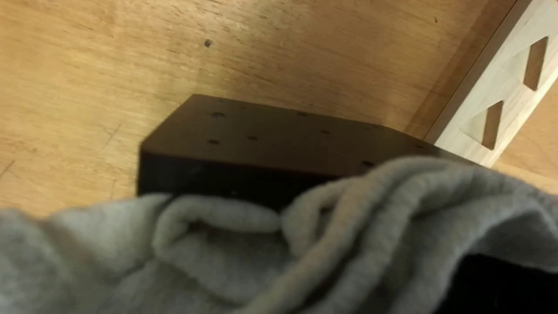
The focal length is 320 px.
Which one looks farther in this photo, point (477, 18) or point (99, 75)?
point (477, 18)

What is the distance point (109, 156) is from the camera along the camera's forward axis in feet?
0.679

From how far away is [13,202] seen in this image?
0.207 m

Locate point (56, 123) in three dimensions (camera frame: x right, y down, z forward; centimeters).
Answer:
(-13.7, -2.2, 19.6)

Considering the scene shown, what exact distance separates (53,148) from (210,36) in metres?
0.121

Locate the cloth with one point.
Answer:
(349,244)

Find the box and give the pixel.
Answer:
[261,131]

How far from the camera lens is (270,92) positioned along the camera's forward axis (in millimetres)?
210

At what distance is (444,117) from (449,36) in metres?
0.055

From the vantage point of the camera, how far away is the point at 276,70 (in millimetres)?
206

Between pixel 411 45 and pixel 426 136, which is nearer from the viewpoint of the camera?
pixel 411 45

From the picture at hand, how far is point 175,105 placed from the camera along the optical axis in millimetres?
204

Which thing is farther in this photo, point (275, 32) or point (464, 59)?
point (464, 59)

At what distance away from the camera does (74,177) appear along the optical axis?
0.681 ft

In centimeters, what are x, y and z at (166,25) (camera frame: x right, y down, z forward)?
(-6.8, -7.9, 19.0)

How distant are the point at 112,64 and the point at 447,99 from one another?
225mm

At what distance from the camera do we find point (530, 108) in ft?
0.747

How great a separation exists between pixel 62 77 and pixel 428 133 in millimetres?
244

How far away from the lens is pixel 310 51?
0.206 metres
